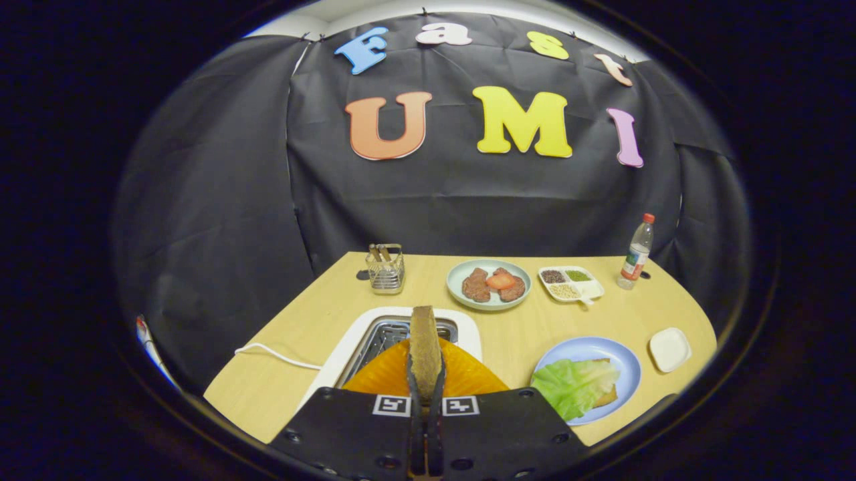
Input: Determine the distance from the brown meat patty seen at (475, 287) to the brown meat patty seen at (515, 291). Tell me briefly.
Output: Around 9.4 cm, point to point.
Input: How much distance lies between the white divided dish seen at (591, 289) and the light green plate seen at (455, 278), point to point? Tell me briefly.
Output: Looks like 35.1 cm.
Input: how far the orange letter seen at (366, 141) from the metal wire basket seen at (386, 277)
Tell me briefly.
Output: Approximately 56.3 cm.
